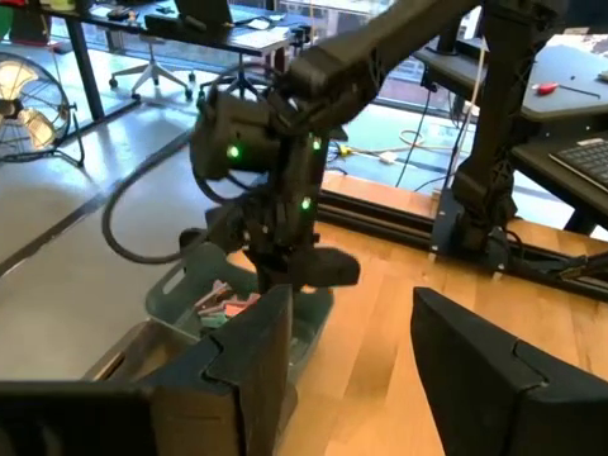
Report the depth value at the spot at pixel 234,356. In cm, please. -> It's roughly 6.7 cm from the lens.
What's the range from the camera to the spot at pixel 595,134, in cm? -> Roughly 90.6 cm from the viewpoint.
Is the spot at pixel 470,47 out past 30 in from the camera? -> yep
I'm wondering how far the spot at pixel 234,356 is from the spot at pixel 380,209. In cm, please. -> Around 70.5 cm.
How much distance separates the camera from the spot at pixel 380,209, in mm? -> Depth: 753 mm.
